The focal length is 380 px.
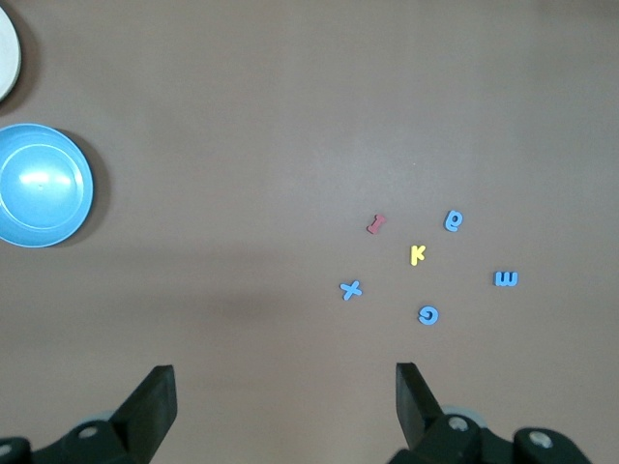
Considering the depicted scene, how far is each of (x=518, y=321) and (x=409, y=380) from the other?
0.61 meters

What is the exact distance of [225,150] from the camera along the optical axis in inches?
24.28

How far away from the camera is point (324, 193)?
0.62 meters

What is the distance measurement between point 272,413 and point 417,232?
0.40 metres

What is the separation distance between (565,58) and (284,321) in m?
0.64

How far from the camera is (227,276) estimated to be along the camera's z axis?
0.63 meters

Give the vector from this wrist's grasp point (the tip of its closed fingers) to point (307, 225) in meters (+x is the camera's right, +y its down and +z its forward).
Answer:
(0.003, -0.073, 0.464)

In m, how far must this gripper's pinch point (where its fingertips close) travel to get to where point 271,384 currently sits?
0.53

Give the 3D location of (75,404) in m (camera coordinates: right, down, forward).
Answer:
(-0.415, 0.302, 0.653)

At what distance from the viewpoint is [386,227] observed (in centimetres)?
62.8

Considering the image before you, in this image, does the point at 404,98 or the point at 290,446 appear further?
the point at 290,446

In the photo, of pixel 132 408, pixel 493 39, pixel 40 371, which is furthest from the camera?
pixel 40 371

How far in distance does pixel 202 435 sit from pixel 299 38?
69.9cm

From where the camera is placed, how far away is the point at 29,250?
630 millimetres

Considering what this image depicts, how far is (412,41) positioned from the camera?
60.3 cm

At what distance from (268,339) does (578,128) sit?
0.63m

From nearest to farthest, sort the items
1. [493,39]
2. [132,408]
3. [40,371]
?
[132,408] < [493,39] < [40,371]

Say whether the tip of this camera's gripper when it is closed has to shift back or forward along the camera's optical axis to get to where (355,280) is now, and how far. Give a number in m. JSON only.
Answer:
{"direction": "forward", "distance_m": 0.471}

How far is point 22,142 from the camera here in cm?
60.9

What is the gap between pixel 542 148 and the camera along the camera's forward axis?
61.7cm

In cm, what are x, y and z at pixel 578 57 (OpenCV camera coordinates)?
(43.6, -28.7, 60.5)

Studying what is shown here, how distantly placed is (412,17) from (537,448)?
0.66m

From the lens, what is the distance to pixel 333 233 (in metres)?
0.63

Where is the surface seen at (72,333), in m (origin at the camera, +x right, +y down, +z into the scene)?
(-0.415, 0.173, 0.643)

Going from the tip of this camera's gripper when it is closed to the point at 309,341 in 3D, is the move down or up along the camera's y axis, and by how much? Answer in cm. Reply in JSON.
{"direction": "down", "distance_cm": 12.7}

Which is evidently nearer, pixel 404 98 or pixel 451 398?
pixel 404 98
